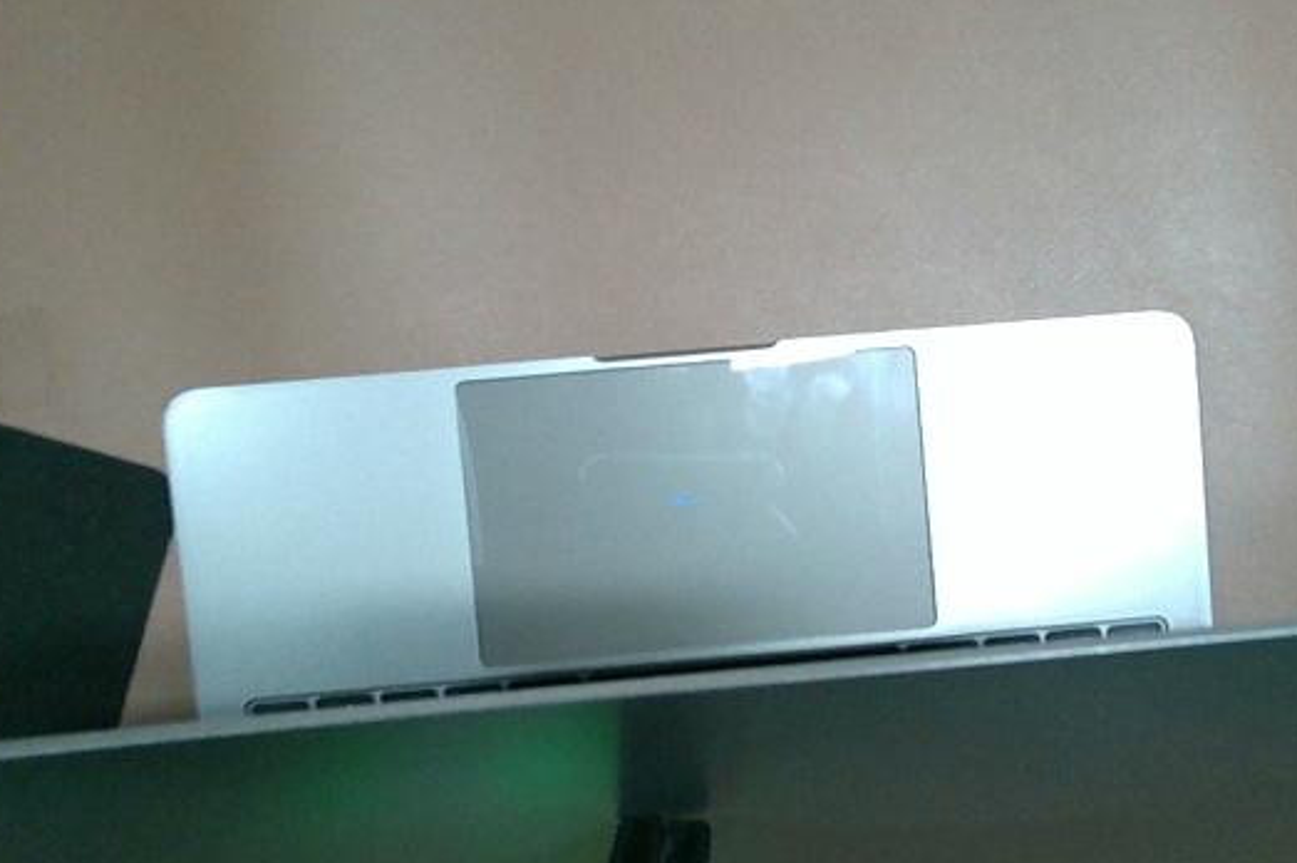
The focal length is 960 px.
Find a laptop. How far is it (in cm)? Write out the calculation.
Location: (487, 529)
Endpoints: (183, 555), (1201, 471)
Apparent span = √((1201 − 183)² + (555 − 471)²) = 1021 px
Physical span ≈ 30.2 cm
Depth = focal length × physical span ÷ apparent span = 960 × 30.2 ÷ 1021 = 28.4 cm
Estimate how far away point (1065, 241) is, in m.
0.291
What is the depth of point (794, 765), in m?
0.152
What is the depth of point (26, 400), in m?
0.283
